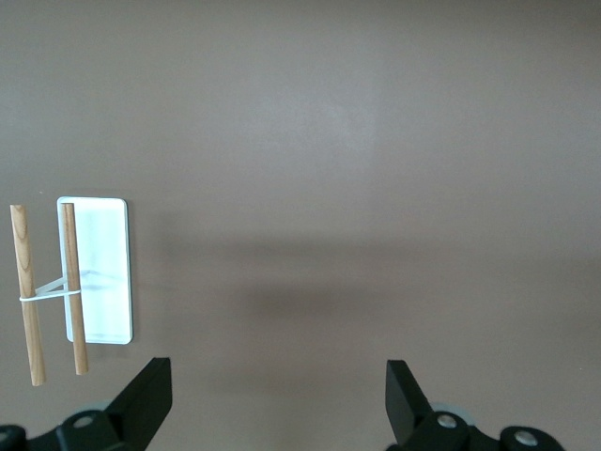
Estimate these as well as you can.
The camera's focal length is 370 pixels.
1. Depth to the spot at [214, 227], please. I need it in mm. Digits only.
569
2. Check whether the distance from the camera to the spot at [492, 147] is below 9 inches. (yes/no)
No.
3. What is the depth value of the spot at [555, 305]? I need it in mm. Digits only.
578
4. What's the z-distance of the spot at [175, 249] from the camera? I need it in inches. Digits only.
22.7
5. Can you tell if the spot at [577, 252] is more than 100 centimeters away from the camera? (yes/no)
No.
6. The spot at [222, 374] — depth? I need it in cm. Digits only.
60.9
